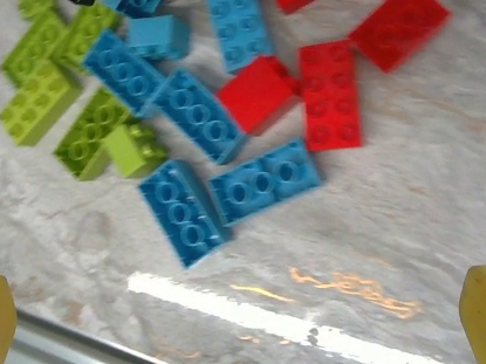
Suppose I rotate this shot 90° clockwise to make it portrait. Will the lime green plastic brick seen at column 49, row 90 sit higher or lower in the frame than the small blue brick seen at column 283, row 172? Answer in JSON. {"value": "higher"}
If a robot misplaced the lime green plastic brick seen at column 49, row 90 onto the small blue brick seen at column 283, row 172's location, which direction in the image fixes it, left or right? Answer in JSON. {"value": "left"}
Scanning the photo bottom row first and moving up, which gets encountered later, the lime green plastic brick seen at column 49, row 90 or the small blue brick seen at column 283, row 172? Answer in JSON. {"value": "the lime green plastic brick"}
